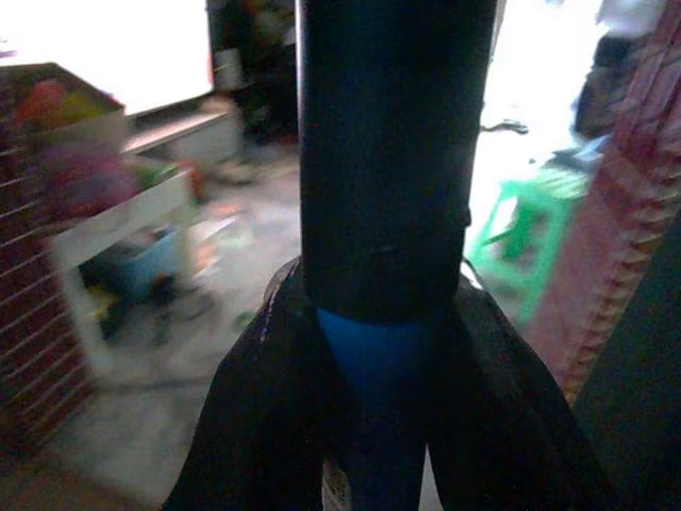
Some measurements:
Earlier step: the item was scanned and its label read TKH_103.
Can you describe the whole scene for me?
A dark cylinder with a blue section below it fills the middle of the view, with dark gripper parts on either side. Behind it is a blurry, cluttered space with a concrete-looking floor, reddish walls on both sides and a pale table or bench on the left. Bright light comes in from the background.

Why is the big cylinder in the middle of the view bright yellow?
It isn't yellow; it's dark, nearly black.

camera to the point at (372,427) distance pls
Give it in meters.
0.071 meters

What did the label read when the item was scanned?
The label read TKH_103.

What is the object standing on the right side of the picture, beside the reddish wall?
It is a green stool.

